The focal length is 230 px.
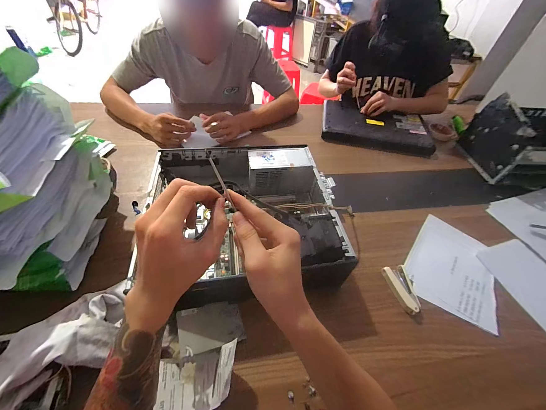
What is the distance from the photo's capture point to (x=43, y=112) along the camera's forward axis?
39.4 cm

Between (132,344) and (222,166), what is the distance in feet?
1.379

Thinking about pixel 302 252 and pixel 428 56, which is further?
pixel 428 56

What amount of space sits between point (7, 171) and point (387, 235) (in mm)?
751

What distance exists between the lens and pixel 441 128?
93.6cm

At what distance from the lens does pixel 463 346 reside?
1.388ft

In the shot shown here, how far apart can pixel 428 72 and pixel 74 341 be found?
4.262 feet

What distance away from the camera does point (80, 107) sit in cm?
80.0

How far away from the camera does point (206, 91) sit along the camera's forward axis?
2.950ft

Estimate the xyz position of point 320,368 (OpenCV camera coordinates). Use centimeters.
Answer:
(5.3, 18.3, 25.9)

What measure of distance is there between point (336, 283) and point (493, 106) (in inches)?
31.38

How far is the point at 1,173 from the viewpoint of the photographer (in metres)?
0.313

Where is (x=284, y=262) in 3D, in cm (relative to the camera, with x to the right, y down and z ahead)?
(1.1, 5.7, 22.9)

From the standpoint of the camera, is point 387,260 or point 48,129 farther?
point 387,260

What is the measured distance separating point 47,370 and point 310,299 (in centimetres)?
42.3

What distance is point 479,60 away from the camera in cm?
192.2

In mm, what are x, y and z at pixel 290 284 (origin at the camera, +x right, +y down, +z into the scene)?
(17, 79, 231)

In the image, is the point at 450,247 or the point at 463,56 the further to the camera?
the point at 463,56

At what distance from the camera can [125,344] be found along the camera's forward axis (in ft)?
0.742

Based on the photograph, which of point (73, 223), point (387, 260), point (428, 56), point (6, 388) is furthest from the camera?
point (428, 56)

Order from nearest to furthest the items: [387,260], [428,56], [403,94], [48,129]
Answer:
[48,129], [387,260], [428,56], [403,94]

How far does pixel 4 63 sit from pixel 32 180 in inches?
6.67

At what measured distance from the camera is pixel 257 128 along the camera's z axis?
80.8 cm
